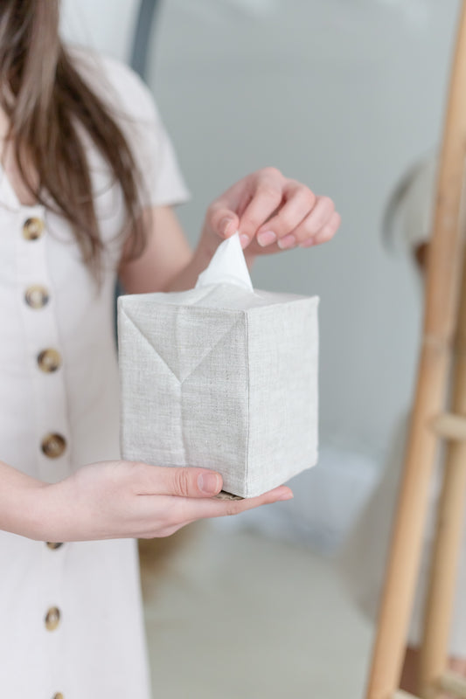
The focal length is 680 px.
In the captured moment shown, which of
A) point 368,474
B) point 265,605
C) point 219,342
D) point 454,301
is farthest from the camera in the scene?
point 368,474

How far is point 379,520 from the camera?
135cm

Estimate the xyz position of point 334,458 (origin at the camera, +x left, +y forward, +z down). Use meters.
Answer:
(-0.37, 2.46, 0.39)

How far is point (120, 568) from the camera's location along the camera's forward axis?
722mm

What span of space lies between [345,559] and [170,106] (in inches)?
73.8

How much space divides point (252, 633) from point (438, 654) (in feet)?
3.54

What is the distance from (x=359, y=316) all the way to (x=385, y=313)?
96 mm

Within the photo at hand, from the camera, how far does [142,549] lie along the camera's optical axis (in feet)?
6.91

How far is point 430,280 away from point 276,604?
4.68 feet

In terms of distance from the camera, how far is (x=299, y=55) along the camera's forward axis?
2.39 metres

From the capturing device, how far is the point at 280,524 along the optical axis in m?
2.48

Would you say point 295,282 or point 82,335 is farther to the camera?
point 295,282

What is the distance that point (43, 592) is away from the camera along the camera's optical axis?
637mm

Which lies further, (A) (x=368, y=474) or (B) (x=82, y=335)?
(A) (x=368, y=474)

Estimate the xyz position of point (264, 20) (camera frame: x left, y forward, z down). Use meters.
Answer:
(-0.11, 2.29, -1.11)

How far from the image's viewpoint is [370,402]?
260 centimetres

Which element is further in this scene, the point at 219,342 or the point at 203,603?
the point at 203,603

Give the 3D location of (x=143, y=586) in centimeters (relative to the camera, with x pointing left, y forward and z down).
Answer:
(27, 206, 72)

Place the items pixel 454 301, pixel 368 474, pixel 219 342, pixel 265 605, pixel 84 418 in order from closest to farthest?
pixel 219 342, pixel 84 418, pixel 454 301, pixel 265 605, pixel 368 474

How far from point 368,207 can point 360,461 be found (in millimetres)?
923

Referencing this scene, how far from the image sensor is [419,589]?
1033 mm

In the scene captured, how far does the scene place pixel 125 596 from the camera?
725mm

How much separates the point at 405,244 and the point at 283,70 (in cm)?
119
